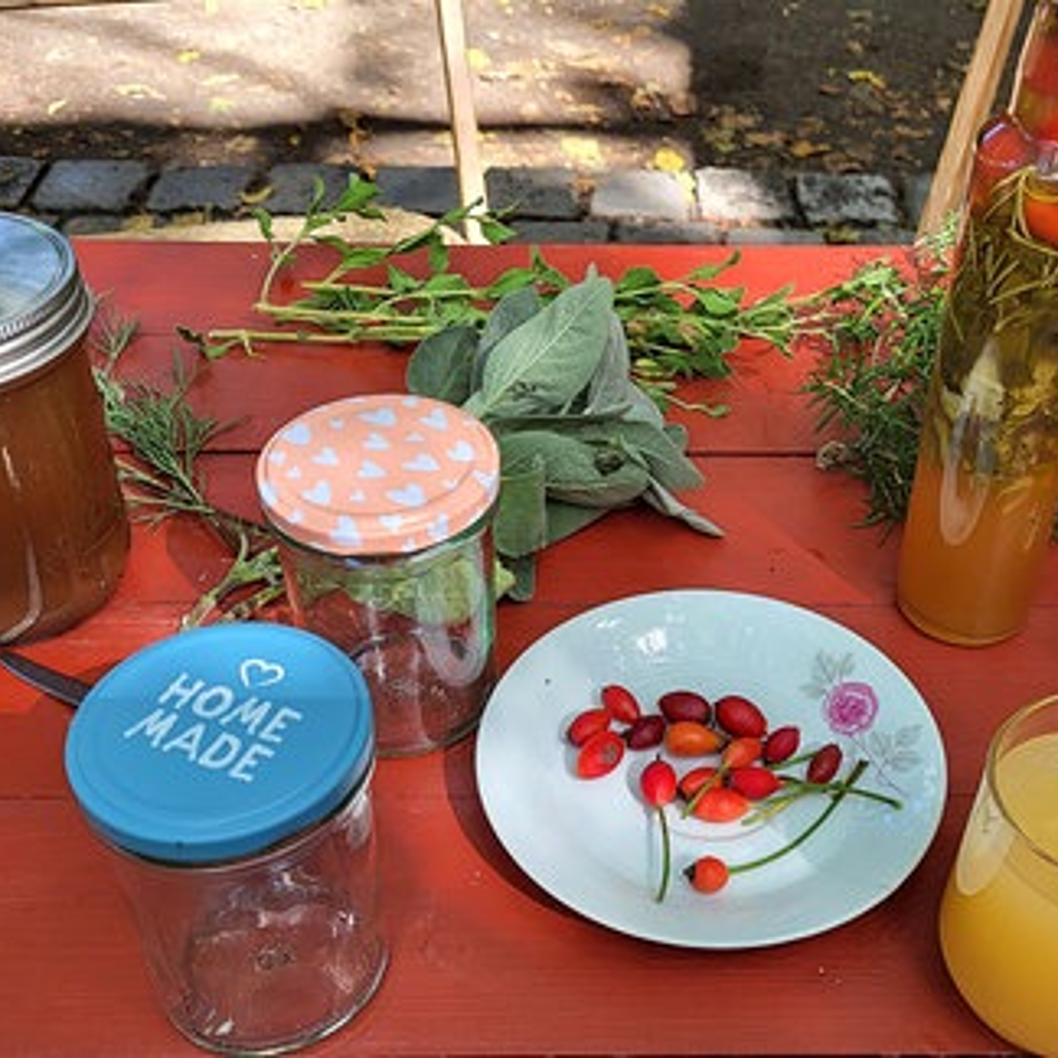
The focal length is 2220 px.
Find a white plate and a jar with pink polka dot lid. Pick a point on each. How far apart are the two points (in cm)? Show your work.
White plate: at (710, 664), depth ≈ 83.4 cm
Jar with pink polka dot lid: at (393, 553), depth ≈ 73.0 cm
Offset across the image ≈ 11.5 cm
Depth offset = 83.4 - 73.0 = 10.4 cm
Total distance = √(offset across the image² + depth offset²) = √(11.5² + 10.4²) = 15.5 cm
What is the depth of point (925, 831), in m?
0.760
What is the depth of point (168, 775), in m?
0.649
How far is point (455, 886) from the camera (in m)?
0.746
